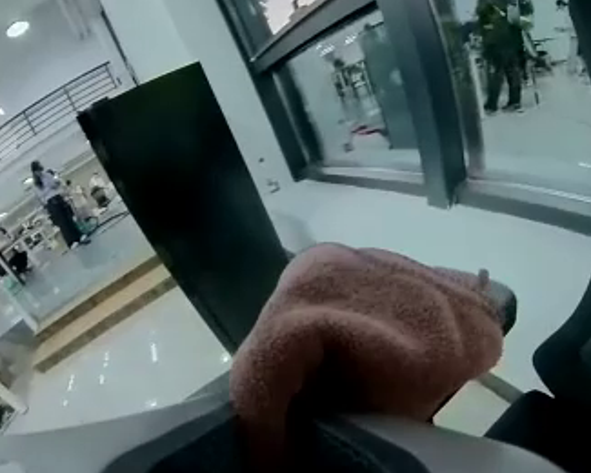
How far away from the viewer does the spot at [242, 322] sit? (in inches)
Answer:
about 40.8 in
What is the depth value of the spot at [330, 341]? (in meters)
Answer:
about 0.087 m
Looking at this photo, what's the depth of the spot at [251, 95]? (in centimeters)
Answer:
about 137.5 cm
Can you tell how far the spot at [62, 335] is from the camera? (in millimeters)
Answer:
about 1749 mm
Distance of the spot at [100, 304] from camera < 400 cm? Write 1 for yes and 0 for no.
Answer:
1
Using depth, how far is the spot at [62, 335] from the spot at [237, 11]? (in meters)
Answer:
about 2.611 m
